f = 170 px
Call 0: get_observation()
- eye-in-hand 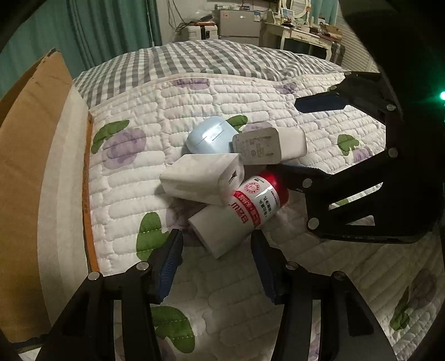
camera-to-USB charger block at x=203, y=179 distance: 108mm.
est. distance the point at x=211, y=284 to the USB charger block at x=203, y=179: 74mm.
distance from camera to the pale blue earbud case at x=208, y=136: 145mm.
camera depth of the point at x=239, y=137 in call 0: 134mm.
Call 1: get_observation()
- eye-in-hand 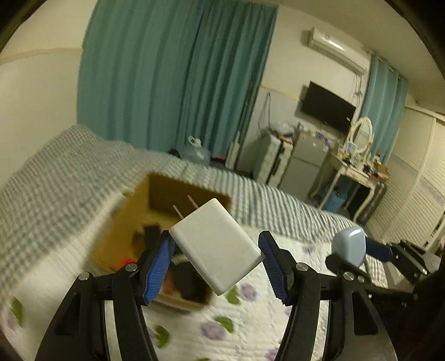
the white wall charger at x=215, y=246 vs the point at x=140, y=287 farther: The white wall charger at x=215, y=246.
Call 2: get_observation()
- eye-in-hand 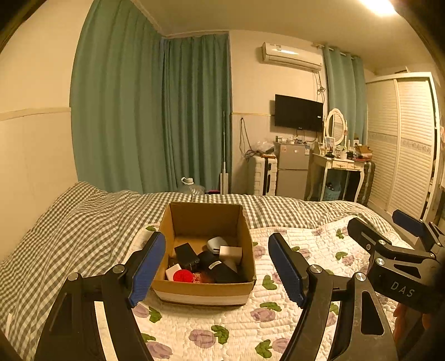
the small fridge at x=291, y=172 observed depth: 1870mm.
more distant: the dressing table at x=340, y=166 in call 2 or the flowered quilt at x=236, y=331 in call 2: The dressing table.
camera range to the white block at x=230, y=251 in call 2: 364mm.
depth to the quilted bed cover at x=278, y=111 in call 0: 187mm.
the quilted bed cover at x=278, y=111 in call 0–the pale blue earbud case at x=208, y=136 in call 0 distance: 107mm.
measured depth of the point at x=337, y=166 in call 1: 1620mm.
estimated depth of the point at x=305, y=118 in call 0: 185mm.
